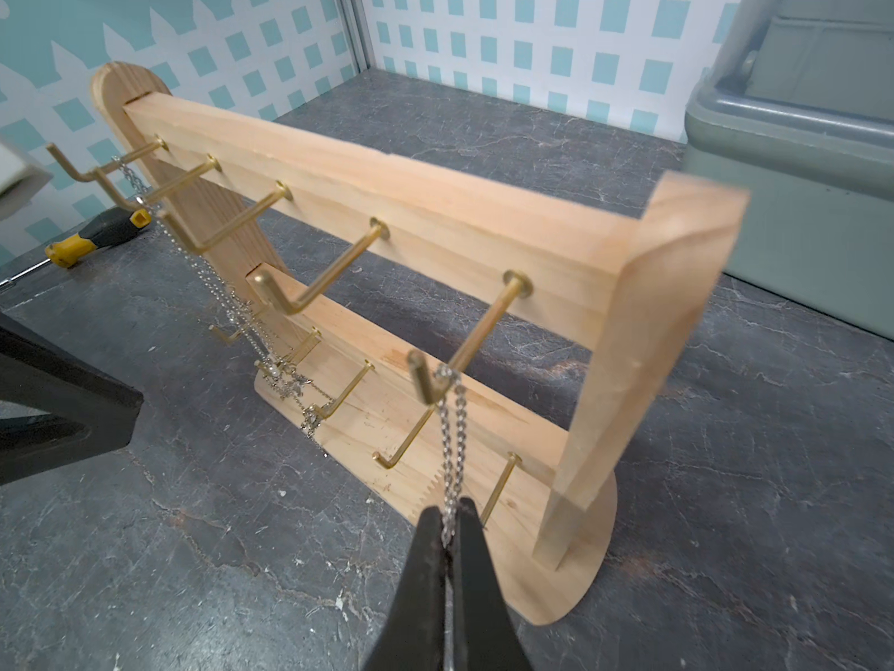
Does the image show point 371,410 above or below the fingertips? above
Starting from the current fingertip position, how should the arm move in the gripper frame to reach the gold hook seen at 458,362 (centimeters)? 0.2 centimeters right / 5.2 centimeters up / 0.5 centimeters back
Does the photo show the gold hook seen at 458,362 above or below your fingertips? above
